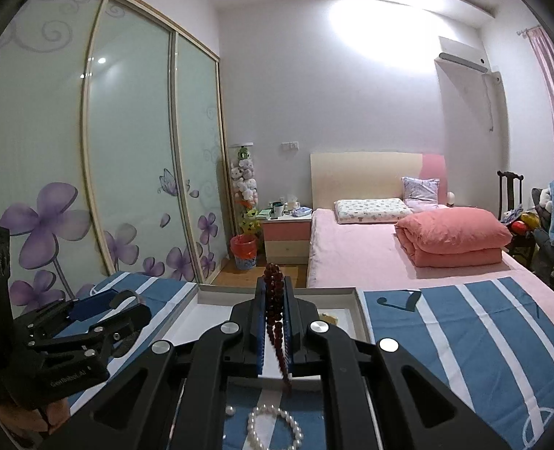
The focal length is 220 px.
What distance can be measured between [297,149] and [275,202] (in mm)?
580

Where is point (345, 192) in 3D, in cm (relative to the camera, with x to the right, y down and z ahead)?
(66.2, -31.4, 209.6)

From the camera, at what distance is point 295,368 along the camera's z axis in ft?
0.214

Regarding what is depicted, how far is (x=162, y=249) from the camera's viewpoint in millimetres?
1340

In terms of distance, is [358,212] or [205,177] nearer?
[358,212]

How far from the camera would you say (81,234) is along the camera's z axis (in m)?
0.698

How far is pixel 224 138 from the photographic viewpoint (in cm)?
223.1

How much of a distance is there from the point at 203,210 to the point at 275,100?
1.306 metres

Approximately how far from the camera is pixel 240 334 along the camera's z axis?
0.077m

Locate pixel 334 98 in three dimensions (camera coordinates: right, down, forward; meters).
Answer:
(0.574, -1.263, 1.932)

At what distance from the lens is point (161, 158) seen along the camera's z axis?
4.327 feet

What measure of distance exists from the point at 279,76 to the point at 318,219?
151.7 cm

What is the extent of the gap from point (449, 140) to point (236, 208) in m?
2.468

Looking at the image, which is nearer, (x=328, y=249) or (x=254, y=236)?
(x=328, y=249)

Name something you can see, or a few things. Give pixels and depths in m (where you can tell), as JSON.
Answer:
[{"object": "dark red bead necklace", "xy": [274, 303]}, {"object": "pearl bracelet", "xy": [274, 431]}, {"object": "floral wardrobe", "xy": [92, 190], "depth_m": 0.743}, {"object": "tray", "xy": [358, 303], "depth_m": 0.362}]

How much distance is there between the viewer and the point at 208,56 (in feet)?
5.778

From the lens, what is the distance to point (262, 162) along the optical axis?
2.247m

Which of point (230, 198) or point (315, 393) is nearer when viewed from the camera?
point (315, 393)
